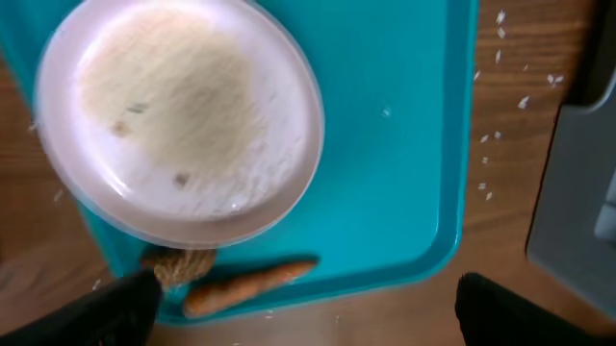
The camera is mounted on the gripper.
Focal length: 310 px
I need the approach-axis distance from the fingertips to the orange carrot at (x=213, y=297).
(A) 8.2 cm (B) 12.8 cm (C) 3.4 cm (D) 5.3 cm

B

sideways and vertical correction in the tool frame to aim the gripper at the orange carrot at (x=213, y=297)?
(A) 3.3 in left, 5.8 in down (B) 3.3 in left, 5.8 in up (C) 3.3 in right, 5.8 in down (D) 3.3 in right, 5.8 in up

A

